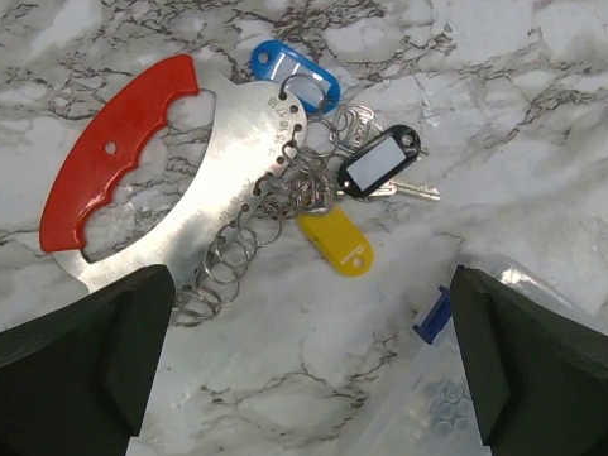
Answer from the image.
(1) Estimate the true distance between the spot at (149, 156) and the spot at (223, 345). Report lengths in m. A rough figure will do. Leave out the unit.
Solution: 0.10
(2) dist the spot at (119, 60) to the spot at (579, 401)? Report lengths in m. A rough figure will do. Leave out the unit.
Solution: 0.24
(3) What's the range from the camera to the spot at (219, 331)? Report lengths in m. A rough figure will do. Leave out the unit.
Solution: 0.26
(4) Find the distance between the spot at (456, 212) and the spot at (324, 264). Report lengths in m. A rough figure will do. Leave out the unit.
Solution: 0.08
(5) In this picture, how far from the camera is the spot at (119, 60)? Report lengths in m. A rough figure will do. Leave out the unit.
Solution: 0.25
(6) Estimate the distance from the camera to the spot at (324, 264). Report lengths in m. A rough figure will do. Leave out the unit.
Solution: 0.26
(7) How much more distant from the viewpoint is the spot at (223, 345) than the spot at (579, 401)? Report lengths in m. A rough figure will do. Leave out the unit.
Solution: 0.19
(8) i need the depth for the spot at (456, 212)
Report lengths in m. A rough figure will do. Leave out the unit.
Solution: 0.26
